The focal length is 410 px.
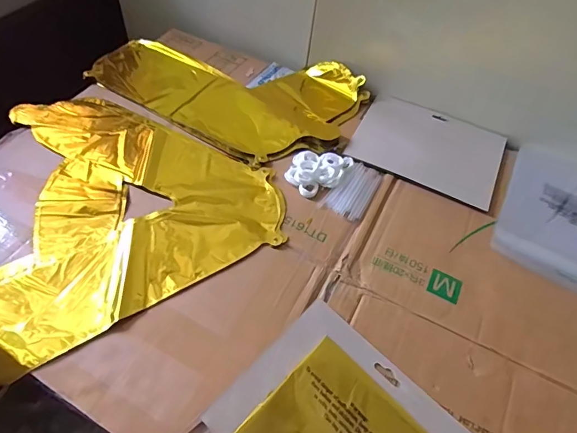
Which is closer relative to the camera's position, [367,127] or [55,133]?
[55,133]

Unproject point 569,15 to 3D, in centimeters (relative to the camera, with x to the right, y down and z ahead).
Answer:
(40.1, -28.7, 61.6)

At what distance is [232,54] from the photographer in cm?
71.8

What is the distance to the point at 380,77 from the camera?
689 millimetres

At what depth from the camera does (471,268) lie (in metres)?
0.49

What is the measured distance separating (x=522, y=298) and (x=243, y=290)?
0.31 meters

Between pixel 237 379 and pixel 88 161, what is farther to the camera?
pixel 88 161

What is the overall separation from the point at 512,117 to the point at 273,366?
57.2cm

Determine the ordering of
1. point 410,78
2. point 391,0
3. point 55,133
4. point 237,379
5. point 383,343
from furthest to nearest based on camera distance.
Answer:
point 410,78 → point 391,0 → point 55,133 → point 383,343 → point 237,379

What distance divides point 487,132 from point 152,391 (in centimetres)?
58.2

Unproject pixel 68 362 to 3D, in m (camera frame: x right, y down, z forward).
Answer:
(-0.210, 0.139, 0.374)

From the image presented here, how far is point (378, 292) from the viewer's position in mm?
450

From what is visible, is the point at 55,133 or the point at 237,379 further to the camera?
the point at 55,133

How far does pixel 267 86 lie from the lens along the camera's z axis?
0.67m

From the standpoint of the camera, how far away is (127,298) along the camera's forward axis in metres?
0.41

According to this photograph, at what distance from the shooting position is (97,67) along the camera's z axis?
65.7cm

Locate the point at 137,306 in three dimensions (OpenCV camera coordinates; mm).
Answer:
(-156, 92, 408)

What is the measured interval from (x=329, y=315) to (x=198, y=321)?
13.4 cm

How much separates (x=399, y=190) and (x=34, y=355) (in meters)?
0.46

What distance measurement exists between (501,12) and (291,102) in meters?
0.34

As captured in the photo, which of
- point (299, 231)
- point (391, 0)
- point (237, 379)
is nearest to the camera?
point (237, 379)

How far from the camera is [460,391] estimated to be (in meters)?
0.40

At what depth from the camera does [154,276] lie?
429mm
